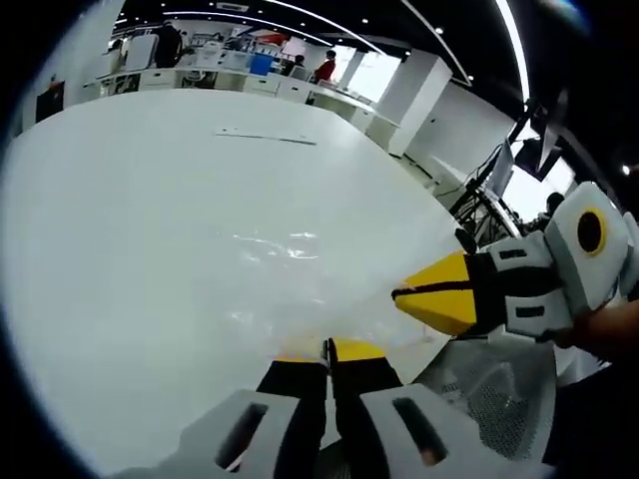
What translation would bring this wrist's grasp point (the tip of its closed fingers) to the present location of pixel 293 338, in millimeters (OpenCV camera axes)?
(-29, 48, 69)

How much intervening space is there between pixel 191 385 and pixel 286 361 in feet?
0.408

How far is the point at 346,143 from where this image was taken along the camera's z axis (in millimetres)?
722

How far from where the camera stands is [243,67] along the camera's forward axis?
1667mm

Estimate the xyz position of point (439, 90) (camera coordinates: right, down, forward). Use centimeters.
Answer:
(244.1, -318.3, 314.2)

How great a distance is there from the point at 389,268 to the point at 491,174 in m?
0.659

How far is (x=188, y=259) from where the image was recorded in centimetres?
19.8

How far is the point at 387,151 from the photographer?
3924 millimetres

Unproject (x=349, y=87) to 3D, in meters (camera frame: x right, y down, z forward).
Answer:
(0.739, -4.509, 5.020)

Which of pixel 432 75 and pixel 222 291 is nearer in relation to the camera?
pixel 222 291

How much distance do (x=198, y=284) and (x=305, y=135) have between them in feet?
1.855

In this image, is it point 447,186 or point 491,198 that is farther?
point 447,186

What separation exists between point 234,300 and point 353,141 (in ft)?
2.564

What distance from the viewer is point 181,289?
17.4cm

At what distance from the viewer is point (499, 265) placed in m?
0.100

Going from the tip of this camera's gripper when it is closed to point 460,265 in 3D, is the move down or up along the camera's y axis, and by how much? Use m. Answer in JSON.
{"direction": "up", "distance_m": 0.035}

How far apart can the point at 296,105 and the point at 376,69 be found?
543.0 centimetres

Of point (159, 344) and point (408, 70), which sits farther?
point (408, 70)

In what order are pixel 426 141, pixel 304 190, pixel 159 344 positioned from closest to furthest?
pixel 159 344 → pixel 304 190 → pixel 426 141

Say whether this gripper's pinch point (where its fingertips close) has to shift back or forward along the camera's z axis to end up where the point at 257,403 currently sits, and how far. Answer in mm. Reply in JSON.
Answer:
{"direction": "back", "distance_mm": 75}

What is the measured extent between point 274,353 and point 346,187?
37.9 cm

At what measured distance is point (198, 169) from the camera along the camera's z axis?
305 mm

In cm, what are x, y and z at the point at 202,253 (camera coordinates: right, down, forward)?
(-14.0, 1.6, 21.2)

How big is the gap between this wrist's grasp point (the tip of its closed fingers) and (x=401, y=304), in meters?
0.050

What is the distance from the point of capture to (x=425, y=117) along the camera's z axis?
3630 mm

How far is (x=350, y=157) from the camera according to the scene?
2.037ft

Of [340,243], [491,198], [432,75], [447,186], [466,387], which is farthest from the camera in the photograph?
[432,75]
